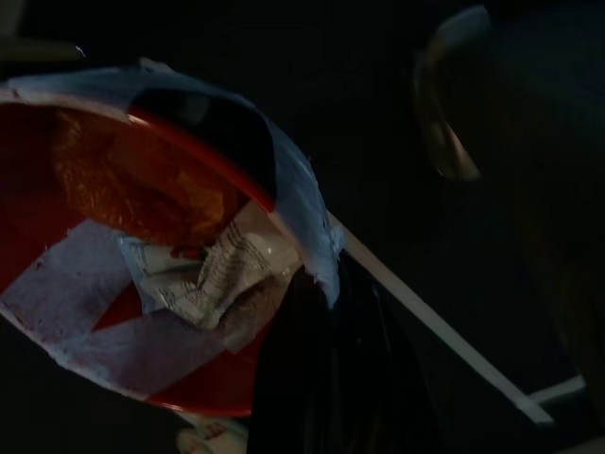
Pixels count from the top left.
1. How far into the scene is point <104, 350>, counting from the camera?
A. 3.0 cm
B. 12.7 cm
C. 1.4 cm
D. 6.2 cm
B. 12.7 cm
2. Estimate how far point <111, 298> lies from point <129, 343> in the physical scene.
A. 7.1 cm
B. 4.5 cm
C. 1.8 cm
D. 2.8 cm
C. 1.8 cm
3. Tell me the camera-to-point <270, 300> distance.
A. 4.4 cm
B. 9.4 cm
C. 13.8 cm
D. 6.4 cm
C. 13.8 cm
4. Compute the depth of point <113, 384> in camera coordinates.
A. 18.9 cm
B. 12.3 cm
B. 12.3 cm
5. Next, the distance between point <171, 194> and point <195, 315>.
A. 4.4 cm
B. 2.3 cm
A. 4.4 cm
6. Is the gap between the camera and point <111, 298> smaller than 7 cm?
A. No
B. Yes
A. No
